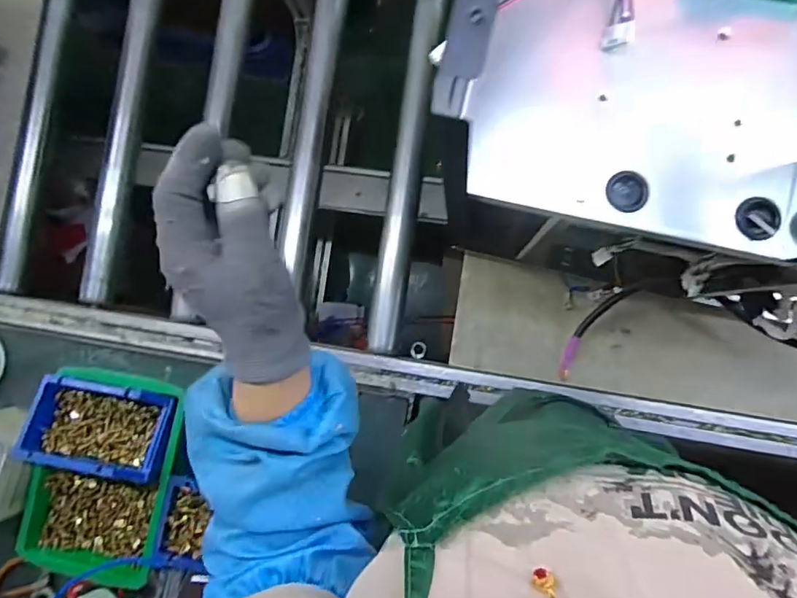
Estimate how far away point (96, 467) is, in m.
0.601
